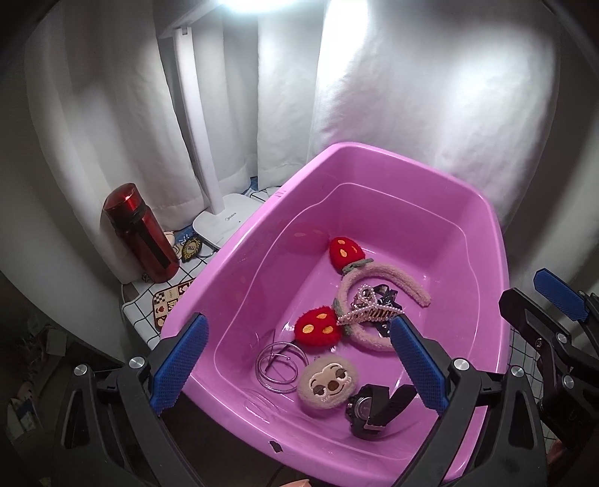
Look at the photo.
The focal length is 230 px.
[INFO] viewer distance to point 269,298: 25.2 centimetres
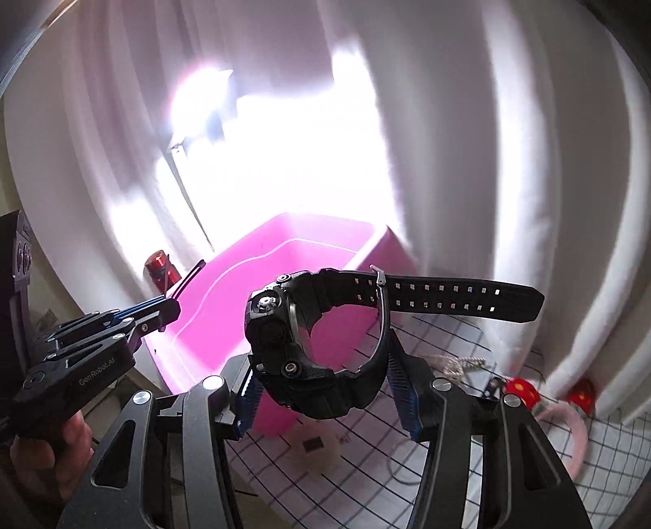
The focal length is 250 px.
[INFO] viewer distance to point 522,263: 19.7 centimetres
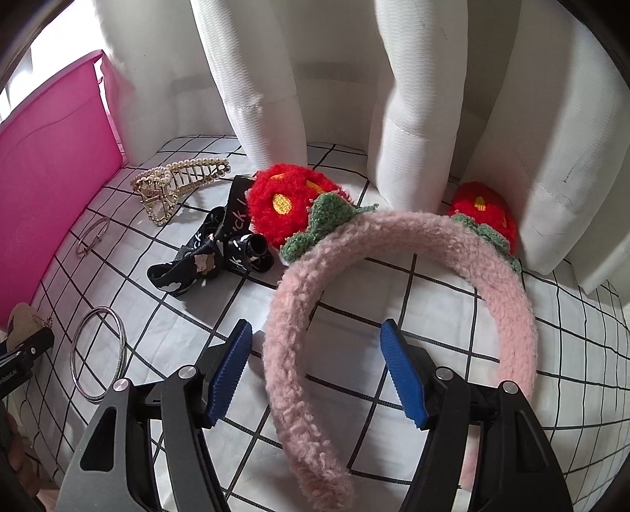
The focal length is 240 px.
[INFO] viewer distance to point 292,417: 7.3 centimetres
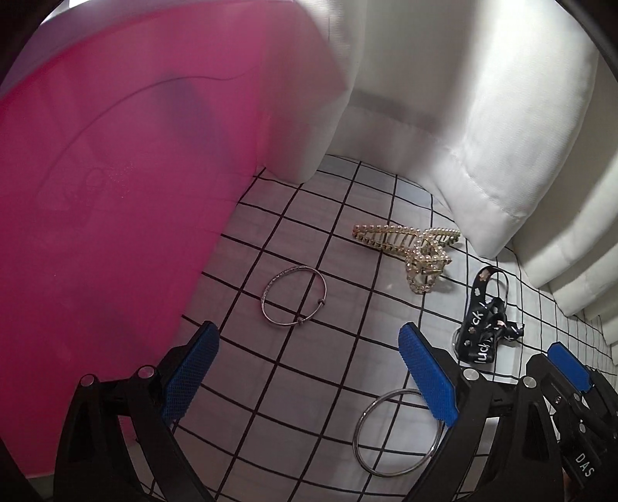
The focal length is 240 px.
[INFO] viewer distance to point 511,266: 18.3 centimetres
